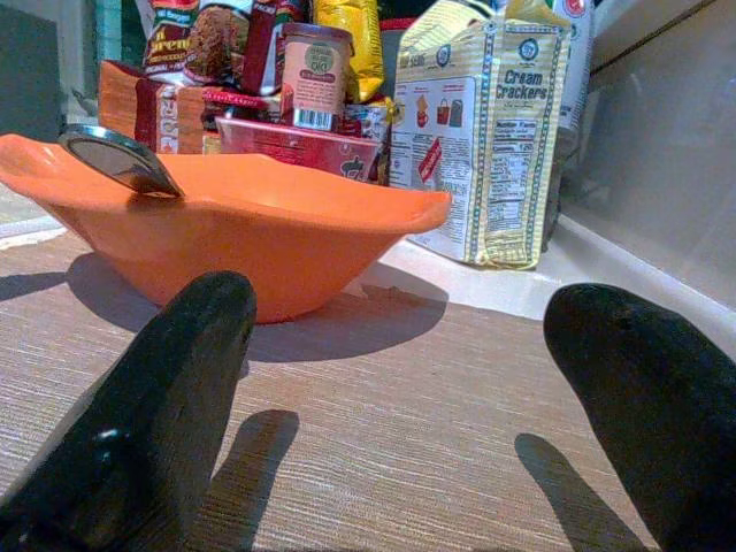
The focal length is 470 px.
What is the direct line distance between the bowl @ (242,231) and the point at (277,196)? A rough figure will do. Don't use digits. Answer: Fifteen centimetres
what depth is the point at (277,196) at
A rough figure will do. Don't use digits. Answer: Twenty-nine centimetres
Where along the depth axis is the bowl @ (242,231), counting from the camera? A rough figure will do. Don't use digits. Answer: Fourteen centimetres
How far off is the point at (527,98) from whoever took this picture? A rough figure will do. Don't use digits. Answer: Thirty-three centimetres
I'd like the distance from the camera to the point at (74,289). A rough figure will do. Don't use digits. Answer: Twenty centimetres
